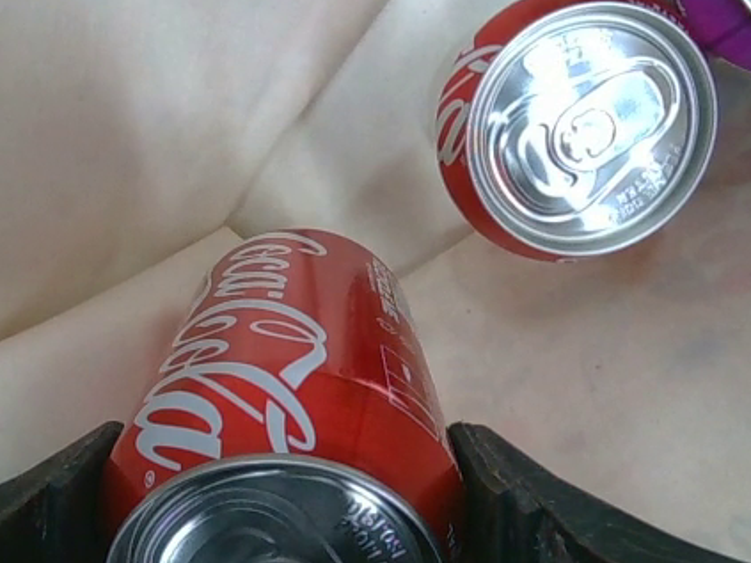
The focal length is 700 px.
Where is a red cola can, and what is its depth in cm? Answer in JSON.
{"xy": [576, 109], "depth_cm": 15.5}
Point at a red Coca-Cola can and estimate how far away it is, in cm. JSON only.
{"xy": [284, 499], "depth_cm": 10.1}
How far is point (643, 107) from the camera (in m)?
0.154
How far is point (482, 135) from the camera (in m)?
0.159
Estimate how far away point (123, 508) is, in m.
0.104
